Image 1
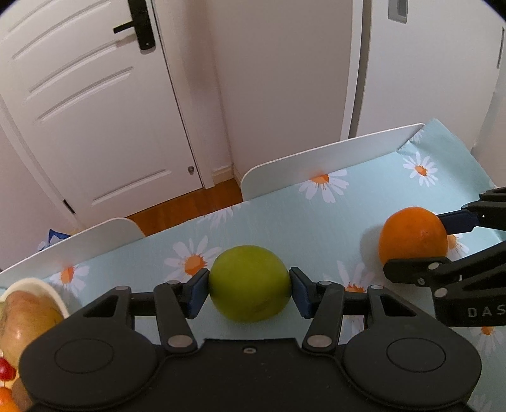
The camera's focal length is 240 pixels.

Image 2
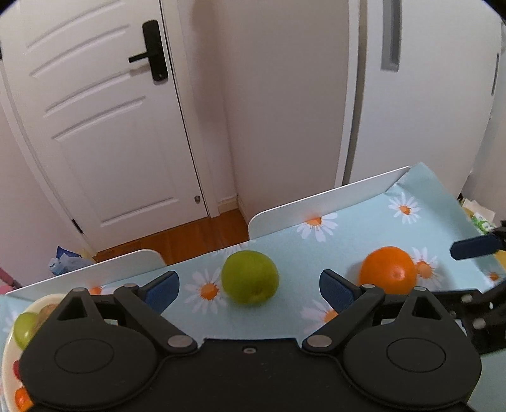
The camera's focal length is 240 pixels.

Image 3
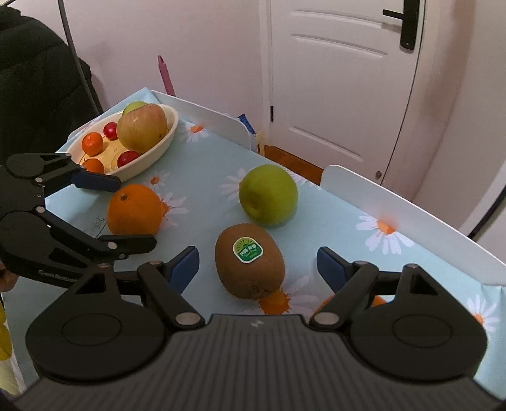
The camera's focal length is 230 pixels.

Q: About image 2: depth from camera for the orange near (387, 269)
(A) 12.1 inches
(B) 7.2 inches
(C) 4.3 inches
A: (B) 7.2 inches
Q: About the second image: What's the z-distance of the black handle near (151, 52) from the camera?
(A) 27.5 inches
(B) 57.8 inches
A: (A) 27.5 inches
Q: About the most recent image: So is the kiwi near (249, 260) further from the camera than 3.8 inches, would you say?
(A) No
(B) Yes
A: (B) Yes
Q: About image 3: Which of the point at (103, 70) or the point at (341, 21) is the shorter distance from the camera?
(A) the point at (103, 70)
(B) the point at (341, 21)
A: (A) the point at (103, 70)
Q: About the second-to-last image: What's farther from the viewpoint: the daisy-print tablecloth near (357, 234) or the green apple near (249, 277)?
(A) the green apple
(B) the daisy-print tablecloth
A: (B) the daisy-print tablecloth
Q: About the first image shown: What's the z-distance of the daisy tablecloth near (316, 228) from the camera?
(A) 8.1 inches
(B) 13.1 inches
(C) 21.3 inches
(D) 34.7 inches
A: (A) 8.1 inches
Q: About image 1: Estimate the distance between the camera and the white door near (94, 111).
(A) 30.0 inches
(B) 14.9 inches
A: (A) 30.0 inches
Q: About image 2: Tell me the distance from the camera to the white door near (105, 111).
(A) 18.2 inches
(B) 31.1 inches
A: (B) 31.1 inches
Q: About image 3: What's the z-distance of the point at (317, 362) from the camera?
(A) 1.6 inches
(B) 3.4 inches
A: (A) 1.6 inches
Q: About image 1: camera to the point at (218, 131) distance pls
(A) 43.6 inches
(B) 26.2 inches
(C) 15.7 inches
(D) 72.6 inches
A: (A) 43.6 inches
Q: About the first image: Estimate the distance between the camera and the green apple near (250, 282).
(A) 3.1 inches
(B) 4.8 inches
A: (B) 4.8 inches
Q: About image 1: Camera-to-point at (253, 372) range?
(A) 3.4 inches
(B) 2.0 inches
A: (B) 2.0 inches
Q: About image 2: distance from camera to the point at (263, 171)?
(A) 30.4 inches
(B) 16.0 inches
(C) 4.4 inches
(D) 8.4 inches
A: (A) 30.4 inches
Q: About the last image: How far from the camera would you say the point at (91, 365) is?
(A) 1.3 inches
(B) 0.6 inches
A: (A) 1.3 inches
